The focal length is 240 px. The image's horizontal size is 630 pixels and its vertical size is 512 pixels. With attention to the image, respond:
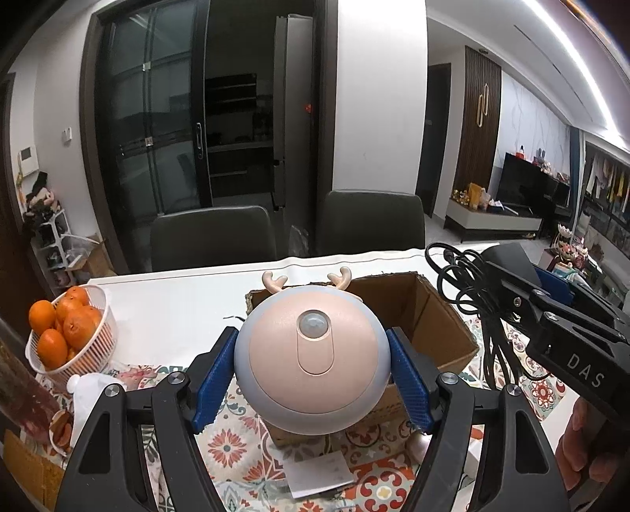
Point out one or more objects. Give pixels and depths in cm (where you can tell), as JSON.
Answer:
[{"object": "open cardboard box", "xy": [433, 315], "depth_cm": 28.5}, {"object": "cable", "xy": [460, 276]}, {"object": "small white card", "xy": [318, 473], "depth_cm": 20.8}, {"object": "white table", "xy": [177, 303], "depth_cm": 46.3}]

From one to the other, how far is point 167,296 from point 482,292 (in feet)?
1.840

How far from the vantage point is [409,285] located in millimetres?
320

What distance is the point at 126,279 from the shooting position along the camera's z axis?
1.705 feet

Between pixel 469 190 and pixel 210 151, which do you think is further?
pixel 210 151

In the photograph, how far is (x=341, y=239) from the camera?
2.588 ft

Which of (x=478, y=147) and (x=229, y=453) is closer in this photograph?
(x=229, y=453)

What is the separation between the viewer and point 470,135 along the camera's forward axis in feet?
6.456

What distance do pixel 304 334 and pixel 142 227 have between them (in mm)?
1717

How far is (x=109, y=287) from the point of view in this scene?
48.5 cm

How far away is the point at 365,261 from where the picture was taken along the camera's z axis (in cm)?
61.2

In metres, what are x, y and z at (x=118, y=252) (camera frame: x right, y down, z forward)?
(-1.371, -0.109, 1.309)

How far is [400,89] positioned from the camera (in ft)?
3.481

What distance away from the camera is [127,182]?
3.733ft

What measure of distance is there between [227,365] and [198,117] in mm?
1418

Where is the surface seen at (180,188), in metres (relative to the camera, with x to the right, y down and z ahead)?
(-0.805, -0.483, 1.265)

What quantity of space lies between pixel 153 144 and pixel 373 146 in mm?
1301

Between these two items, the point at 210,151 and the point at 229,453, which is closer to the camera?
the point at 229,453
